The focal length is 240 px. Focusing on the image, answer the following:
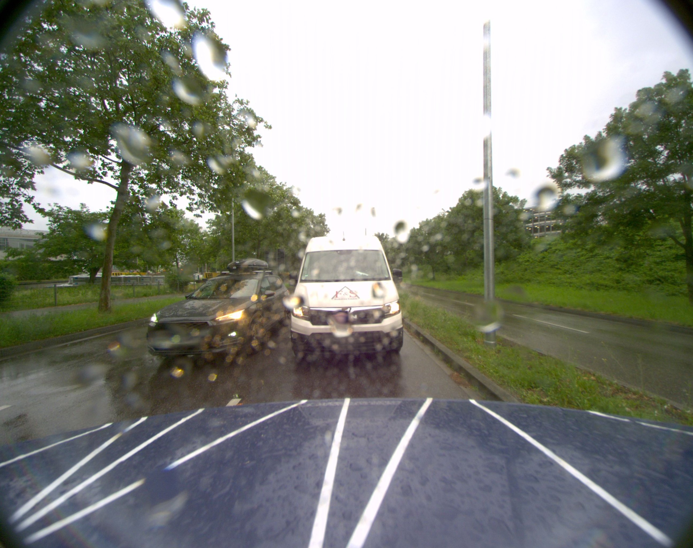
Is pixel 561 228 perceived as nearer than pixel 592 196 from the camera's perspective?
No

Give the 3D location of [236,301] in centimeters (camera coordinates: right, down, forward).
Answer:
(-248, 55, 544)

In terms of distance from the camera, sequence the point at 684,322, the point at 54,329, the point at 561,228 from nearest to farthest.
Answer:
the point at 54,329 → the point at 684,322 → the point at 561,228

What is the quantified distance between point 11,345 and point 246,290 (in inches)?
210

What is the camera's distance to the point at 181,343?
13.0 ft

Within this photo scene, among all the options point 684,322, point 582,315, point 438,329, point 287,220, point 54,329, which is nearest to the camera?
point 438,329

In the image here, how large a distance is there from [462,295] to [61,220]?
36.9m

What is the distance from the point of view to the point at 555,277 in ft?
66.4

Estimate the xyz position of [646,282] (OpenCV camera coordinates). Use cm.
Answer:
(1757, 35, 1432)

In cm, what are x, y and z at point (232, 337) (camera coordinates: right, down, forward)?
(-200, 105, 420)

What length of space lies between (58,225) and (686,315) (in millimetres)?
42528

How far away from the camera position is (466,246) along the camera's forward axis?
80.0ft

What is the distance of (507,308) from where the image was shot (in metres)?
15.5

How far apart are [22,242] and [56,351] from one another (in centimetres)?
7548

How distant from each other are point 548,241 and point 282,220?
31506 mm

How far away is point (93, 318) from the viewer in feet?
29.2

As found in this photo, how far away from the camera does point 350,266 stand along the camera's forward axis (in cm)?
616

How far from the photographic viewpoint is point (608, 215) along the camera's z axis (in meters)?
8.91

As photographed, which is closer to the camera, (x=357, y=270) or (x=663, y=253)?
(x=357, y=270)

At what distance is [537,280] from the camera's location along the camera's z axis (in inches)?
843

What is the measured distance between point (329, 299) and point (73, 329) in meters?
8.44

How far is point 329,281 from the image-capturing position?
505 cm
